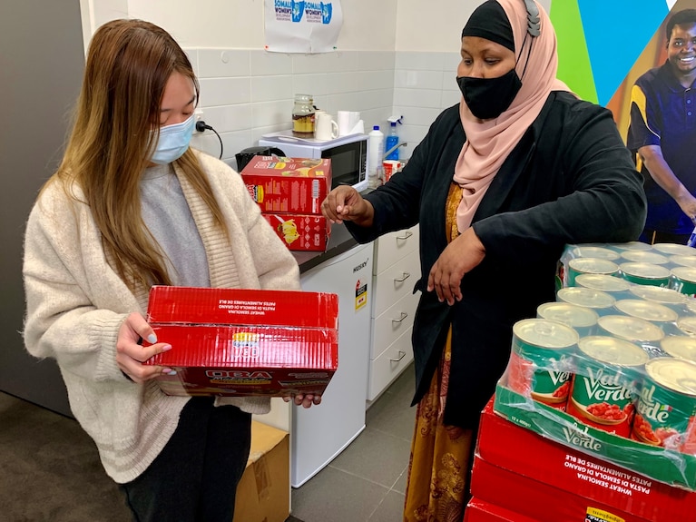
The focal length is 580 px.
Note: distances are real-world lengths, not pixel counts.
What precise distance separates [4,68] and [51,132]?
30cm

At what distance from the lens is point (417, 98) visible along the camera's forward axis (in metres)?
3.45

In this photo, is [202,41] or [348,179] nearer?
[202,41]

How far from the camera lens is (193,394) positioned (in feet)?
3.86

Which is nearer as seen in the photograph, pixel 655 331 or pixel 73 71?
pixel 655 331

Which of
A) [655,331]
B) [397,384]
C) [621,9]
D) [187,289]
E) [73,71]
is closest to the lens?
[655,331]

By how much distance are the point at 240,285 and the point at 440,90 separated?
244 centimetres

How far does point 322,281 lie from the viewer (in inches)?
79.5

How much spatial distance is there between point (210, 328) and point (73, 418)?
191cm

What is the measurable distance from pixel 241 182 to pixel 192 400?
1.61 ft

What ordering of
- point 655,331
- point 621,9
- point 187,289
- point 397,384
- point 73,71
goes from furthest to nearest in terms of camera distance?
point 397,384
point 621,9
point 73,71
point 187,289
point 655,331

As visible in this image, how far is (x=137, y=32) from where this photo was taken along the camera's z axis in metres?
1.09

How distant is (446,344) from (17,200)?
1807 mm

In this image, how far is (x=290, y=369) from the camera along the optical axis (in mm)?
983

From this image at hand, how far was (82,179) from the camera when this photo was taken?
3.64ft

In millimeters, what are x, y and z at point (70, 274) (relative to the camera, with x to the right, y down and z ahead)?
(-506, 25, 1077)

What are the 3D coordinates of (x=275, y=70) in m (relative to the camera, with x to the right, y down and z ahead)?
(-0.31, -0.82, 2.52)

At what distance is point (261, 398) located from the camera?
129 centimetres

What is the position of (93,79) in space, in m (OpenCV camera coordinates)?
(-0.47, -0.34, 1.10)

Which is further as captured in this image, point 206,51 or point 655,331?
point 206,51

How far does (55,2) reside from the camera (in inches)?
74.3

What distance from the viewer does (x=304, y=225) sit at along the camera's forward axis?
6.34 ft

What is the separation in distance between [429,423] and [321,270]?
683 mm
